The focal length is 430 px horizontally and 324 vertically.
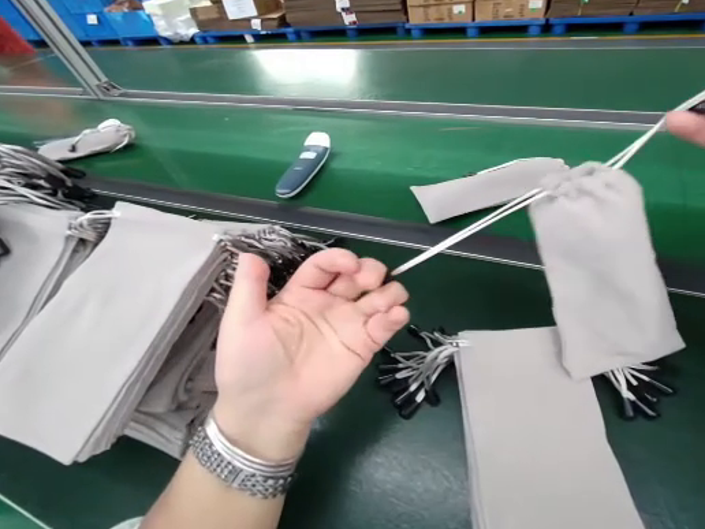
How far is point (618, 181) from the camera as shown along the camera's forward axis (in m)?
0.204

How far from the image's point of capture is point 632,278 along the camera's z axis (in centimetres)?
22.9

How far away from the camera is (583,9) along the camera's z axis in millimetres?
2463

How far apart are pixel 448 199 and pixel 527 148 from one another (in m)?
0.189

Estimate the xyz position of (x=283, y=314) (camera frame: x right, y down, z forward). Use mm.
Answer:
(-40, 38, 270)

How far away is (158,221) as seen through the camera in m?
0.301

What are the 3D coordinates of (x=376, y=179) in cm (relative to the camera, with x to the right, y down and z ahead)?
(3.3, -15.3, 56.7)

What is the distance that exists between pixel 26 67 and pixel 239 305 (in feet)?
7.929

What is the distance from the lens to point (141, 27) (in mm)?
3953

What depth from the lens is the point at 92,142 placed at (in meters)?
0.720

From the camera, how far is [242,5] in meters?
3.141

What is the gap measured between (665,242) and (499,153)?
253mm

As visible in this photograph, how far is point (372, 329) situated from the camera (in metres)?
0.273

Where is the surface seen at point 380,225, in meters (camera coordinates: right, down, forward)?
(0.031, -0.058, 0.480)

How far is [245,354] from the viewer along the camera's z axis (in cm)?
25.4
